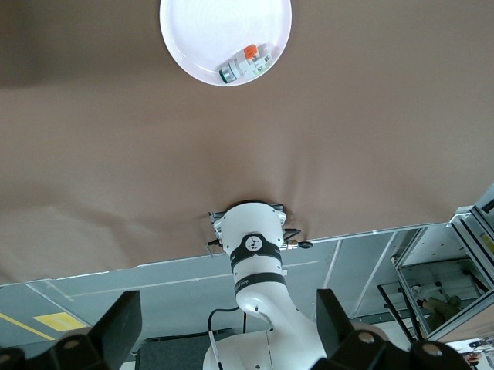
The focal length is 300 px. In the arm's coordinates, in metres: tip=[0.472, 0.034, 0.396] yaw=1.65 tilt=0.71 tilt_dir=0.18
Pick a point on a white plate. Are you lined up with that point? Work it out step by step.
White plate: pixel (204, 31)
Going straight down, the gripper lands at: (213, 28)
Error right in the picture ≈ -0.012 m
Error up in the picture ≈ -0.003 m
Picture right, in the arm's axes = (cos(yaw), sin(yaw)) = (cos(1.65), sin(1.65)) = (-0.079, 0.997)
Picture up, in the arm's axes = (-sin(yaw), cos(yaw)) = (-0.997, -0.079)
Move = error right * picture right + error up * picture up = -0.012 * (-0.079, 0.997) + (-0.003) * (-0.997, -0.079) = (0.004, -0.012) m
Goal = tip + move = (0.472, 0.034) + (0.004, -0.012) = (0.476, 0.022) m
Length of the move = sqrt(0.004^2 + (-0.012)^2) = 0.013 m
Lined up (within 0.02 m)? 0.013 < 0.02, so yes
